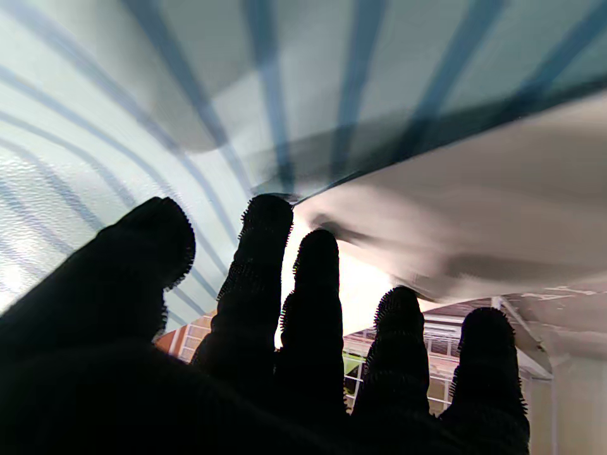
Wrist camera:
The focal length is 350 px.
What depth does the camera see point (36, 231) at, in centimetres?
around 16.1 centimetres
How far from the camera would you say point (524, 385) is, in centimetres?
around 38.1 centimetres
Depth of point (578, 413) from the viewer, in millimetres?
around 348 millimetres
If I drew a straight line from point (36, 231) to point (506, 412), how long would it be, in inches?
around 7.9 inches
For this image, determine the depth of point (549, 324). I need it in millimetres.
around 261 millimetres
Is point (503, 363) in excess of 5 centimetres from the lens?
yes
